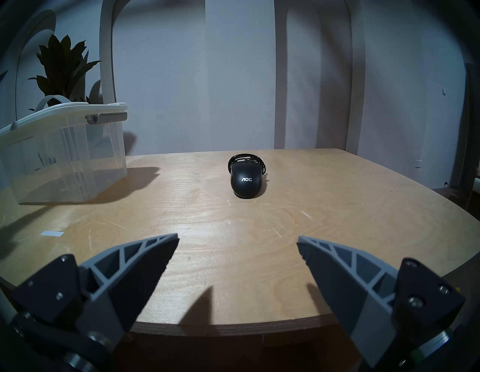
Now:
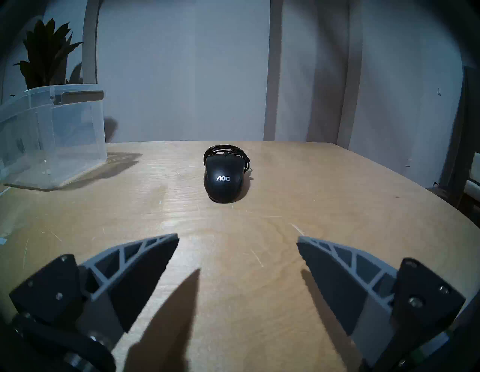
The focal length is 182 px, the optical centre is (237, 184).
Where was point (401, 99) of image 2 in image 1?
[406, 102]
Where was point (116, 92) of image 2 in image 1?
[135, 108]
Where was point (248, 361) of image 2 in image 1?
[277, 288]
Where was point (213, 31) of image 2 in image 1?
[223, 48]
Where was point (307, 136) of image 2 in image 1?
[316, 142]
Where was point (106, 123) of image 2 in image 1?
[125, 137]
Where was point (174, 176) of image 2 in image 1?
[204, 180]
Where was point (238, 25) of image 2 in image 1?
[246, 41]
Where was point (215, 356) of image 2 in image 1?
[255, 286]
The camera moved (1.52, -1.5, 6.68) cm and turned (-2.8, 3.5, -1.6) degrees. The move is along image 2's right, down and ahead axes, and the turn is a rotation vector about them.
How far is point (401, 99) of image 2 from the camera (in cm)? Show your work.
Same point in image 1: (406, 102)
Lens distortion: too large to triangulate
Depth ~ 141.2 cm
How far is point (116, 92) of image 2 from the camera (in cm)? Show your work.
Same point in image 1: (135, 108)
Lens distortion: too large to triangulate
Depth ~ 126.9 cm
